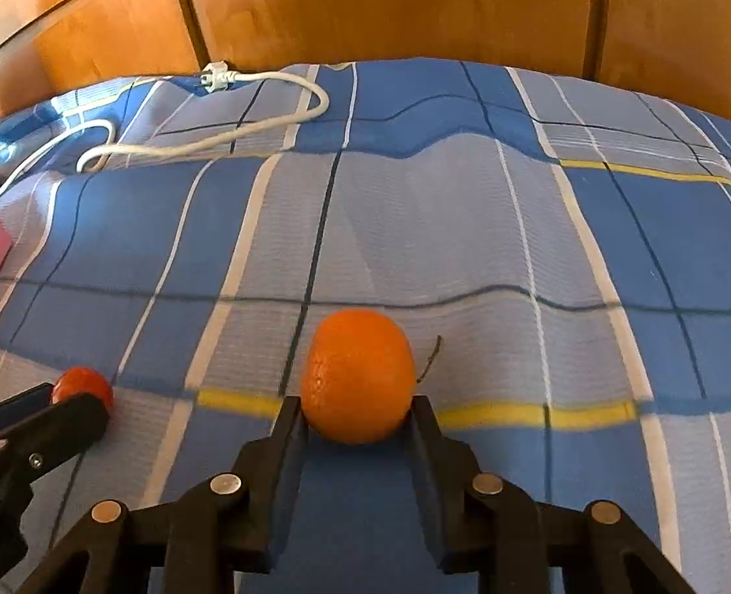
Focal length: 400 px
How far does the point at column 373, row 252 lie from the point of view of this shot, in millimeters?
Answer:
171
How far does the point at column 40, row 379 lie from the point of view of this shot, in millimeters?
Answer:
143
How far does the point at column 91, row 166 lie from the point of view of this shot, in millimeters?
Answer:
228
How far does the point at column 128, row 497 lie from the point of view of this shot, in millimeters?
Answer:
109
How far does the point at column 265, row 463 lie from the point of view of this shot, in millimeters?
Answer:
84
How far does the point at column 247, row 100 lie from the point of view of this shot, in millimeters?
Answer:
277
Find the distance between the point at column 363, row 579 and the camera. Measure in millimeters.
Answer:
92
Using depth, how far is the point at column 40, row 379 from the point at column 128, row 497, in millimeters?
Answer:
86
